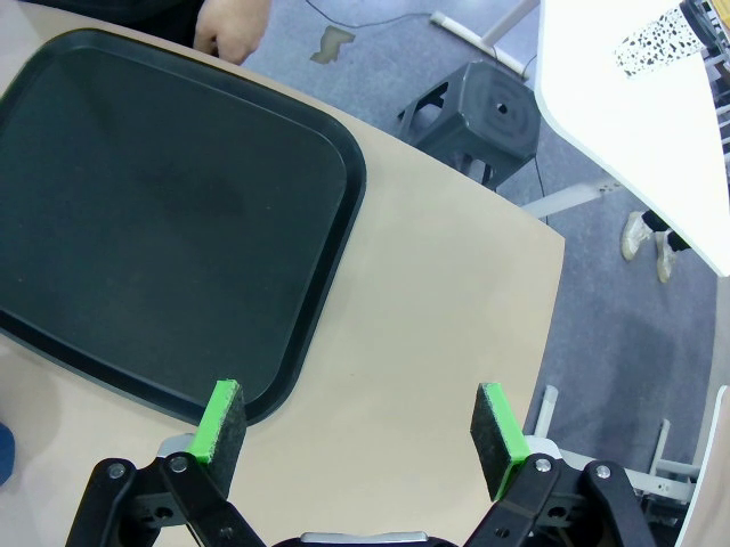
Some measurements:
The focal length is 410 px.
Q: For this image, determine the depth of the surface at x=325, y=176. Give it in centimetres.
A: 33.7
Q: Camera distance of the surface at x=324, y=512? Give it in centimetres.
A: 31.0
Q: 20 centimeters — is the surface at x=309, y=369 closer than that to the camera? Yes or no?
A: no
